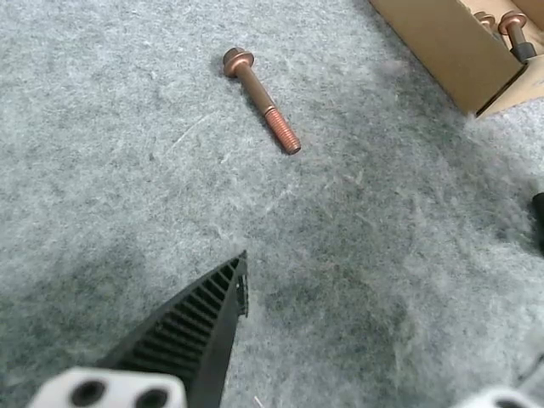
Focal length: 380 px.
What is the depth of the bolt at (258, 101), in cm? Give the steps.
Physical span ≈ 7.6 cm
Edge pixels: (231, 49), (286, 152)
Apparent span = √((286 − 231)² + (152 − 49)²) = 117 px
Depth = focal length × physical span / apparent span = 380 × 7.6 / 117 = 24.7 cm
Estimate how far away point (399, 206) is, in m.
0.223
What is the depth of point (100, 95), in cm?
22.0
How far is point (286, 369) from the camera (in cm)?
16.8
